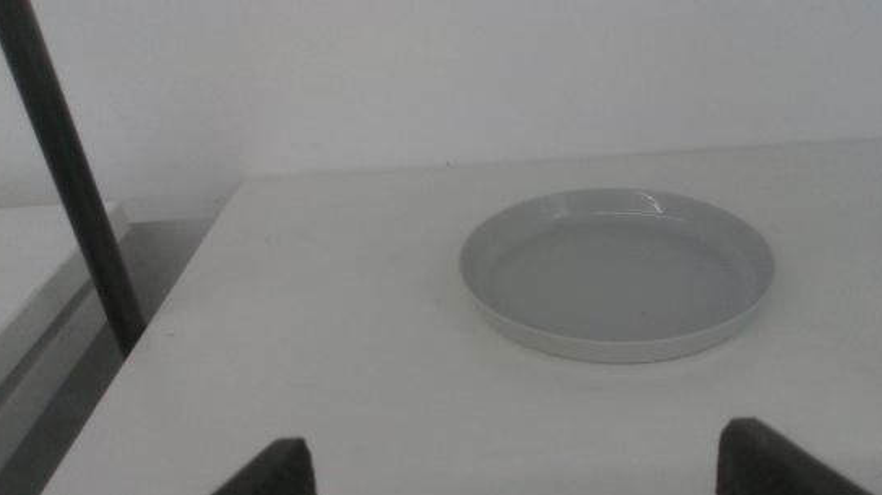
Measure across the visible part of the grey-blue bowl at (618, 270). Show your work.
Real span ≈ 18.2 cm
Edge pixels: (463, 275), (772, 275)
Span in pixels = 772 − 463 = 309 px
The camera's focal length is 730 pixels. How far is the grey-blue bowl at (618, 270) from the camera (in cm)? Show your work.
Distance = focal length × real span ÷ span in pixels = 730 × 18.2 ÷ 309 = 43.0 cm
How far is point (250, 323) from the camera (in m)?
0.44
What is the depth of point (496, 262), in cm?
48.3
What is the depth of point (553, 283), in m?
0.46
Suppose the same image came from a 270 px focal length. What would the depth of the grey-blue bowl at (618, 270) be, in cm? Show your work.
Distance = focal length × real span ÷ span in pixels = 270 × 18.2 ÷ 309 = 15.9 cm
